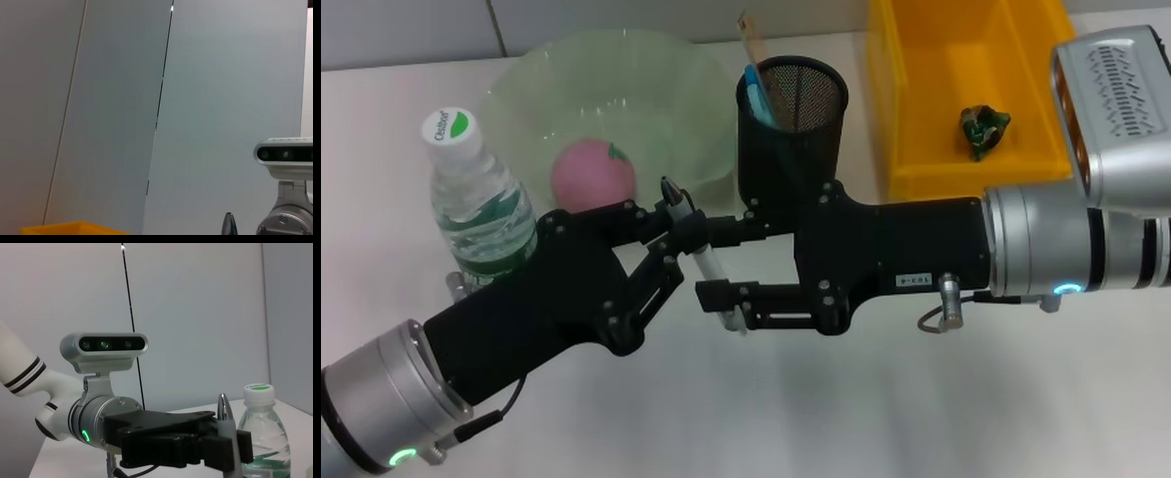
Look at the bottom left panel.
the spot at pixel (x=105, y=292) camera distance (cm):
74.5
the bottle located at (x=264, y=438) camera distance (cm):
31.8
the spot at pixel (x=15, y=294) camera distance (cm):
72.2
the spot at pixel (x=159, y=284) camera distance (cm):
75.6
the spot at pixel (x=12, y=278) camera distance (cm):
71.6
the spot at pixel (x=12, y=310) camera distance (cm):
72.8
